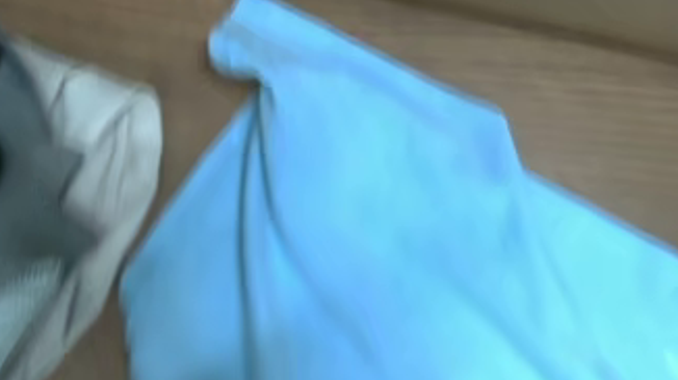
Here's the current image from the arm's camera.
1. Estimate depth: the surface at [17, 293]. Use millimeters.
247 millimeters, roughly.
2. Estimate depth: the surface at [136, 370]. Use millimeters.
320 millimeters, roughly.
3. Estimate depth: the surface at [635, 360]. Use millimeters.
341 millimeters, roughly.
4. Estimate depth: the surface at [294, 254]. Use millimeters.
337 millimeters, roughly.
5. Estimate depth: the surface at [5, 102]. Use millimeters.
272 millimeters, roughly.
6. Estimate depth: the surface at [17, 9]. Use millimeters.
350 millimeters, roughly.
